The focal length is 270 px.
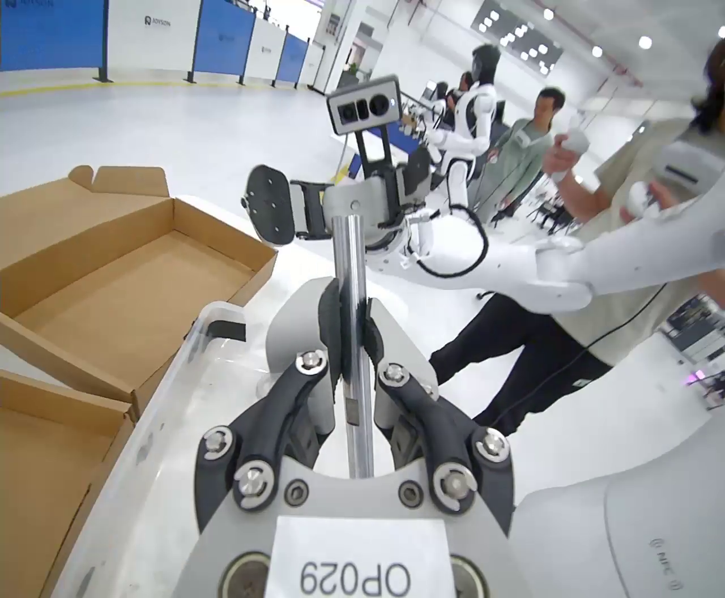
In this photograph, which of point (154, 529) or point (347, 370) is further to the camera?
point (154, 529)

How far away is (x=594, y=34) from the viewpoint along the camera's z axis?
3.860 meters

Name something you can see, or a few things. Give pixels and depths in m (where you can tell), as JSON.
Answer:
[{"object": "clear plastic tray", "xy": [171, 390]}, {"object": "shiny metal rod", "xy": [349, 250], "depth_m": 0.122}]

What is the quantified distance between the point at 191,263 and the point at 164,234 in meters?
0.091

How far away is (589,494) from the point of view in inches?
10.75

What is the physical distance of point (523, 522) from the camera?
30.3cm

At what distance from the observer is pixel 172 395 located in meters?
0.265

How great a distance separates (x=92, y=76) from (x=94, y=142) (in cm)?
156.1

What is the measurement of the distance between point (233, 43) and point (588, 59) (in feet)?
19.379

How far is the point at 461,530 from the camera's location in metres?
0.052

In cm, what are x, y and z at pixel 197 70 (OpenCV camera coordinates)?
(-205.5, -311.6, 337.4)

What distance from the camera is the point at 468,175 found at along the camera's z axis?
201.1 cm

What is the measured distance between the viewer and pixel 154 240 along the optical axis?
18.63 inches

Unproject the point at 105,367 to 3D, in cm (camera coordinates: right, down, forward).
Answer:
(-28.4, 7.2, 29.7)

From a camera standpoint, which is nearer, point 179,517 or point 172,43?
point 179,517

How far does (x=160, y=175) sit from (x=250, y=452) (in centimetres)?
58.2

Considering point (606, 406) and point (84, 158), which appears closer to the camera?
point (84, 158)

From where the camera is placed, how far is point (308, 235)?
0.233 m
